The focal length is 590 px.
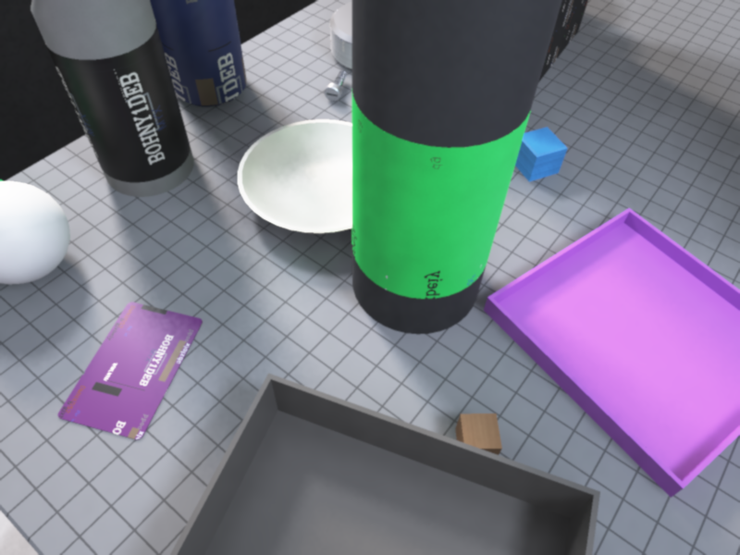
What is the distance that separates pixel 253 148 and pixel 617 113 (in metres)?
0.328

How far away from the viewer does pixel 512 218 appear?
44.9cm

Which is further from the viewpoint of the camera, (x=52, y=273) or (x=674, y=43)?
(x=674, y=43)

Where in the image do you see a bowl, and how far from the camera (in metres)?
[301,177], 0.466 metres

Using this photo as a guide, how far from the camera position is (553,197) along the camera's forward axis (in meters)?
0.464

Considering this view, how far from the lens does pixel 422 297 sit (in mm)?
351

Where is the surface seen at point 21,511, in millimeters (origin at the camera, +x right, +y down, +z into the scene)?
(-184, 124, 310)

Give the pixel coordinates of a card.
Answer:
(131, 371)

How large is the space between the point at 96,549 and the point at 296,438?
11.4 cm

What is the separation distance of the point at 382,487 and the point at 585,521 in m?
0.103

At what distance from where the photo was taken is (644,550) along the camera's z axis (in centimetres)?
30.6

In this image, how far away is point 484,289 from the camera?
407 mm

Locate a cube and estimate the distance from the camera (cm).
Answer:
(540, 154), 45.3 cm

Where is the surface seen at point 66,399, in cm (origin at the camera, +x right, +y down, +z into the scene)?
(-18.1, 7.3, 35.0)

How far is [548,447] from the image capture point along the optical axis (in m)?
0.339

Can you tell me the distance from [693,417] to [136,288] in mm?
363

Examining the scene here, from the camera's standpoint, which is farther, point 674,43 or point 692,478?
point 674,43

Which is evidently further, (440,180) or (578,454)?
(578,454)

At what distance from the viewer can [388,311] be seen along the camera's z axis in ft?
1.219

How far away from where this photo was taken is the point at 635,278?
0.412 m
